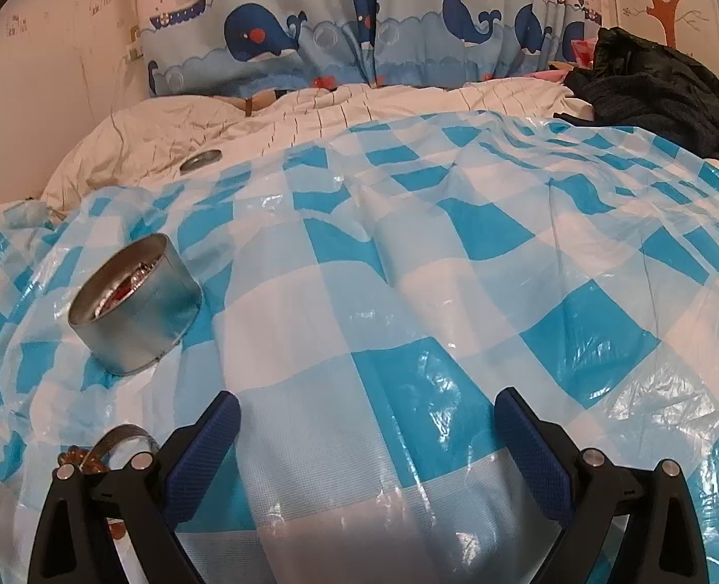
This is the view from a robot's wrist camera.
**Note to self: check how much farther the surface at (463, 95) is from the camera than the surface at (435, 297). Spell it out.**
Forty-eight centimetres

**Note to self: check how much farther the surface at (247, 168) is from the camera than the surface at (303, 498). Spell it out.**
Thirty-eight centimetres

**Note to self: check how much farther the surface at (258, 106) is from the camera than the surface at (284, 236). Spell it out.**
Sixty-three centimetres

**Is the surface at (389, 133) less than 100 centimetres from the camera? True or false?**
True

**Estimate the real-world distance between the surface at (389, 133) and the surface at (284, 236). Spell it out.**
Thirty-two centimetres

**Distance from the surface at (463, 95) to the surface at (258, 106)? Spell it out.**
Fifty-nine centimetres

